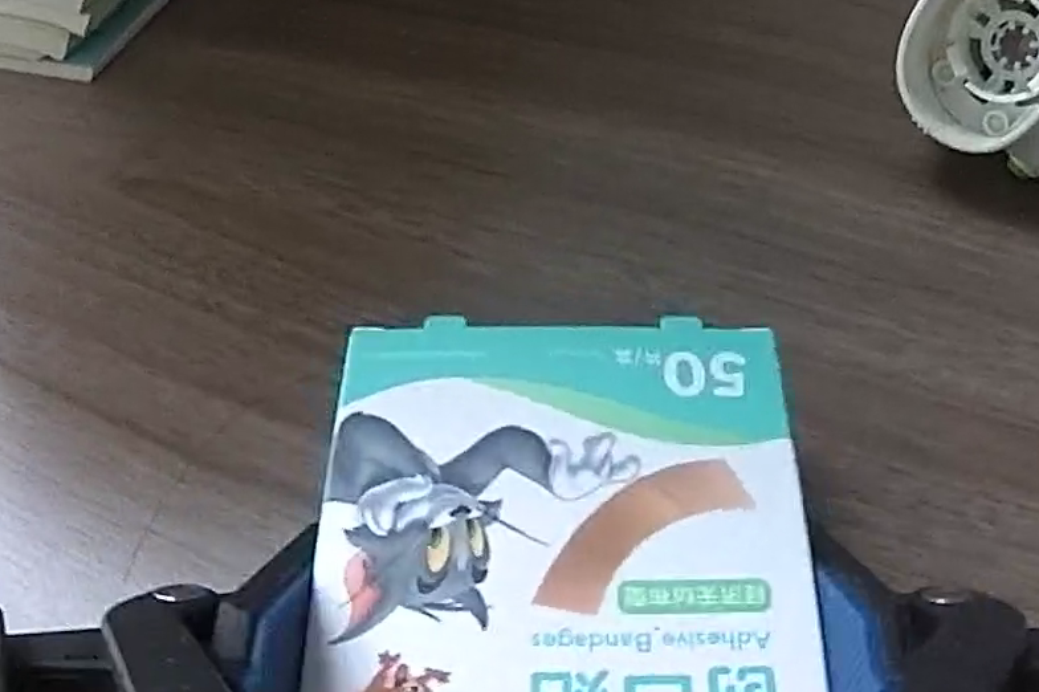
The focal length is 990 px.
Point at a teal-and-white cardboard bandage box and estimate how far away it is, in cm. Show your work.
Position in the image: (566, 614)
Opposite edges: (314, 587), (811, 576)
Size in the image = √((811 - 314)² + (587 - 576)²) = 497 px
Real size ≈ 6.6 cm
Depth = focal length × real size / size in the image = 990 × 6.6 / 497 = 13.1 cm
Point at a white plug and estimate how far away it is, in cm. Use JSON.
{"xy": [1007, 57], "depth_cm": 20.2}
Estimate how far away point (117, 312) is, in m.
0.201
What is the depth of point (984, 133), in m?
0.209
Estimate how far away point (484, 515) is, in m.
0.131
